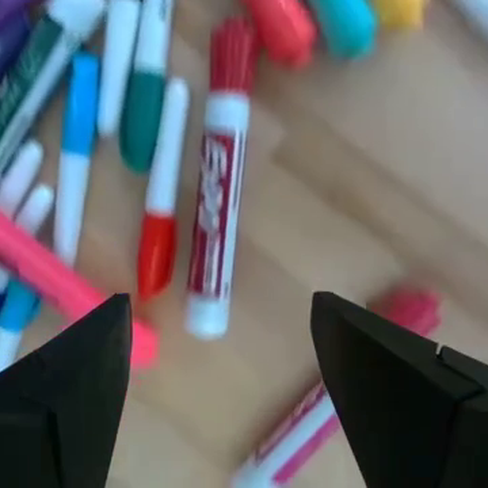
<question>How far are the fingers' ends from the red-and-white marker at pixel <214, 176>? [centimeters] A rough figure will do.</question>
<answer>approximately 7 centimeters</answer>
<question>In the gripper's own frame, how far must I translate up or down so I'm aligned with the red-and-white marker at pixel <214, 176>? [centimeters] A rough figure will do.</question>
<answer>2 centimeters up</answer>
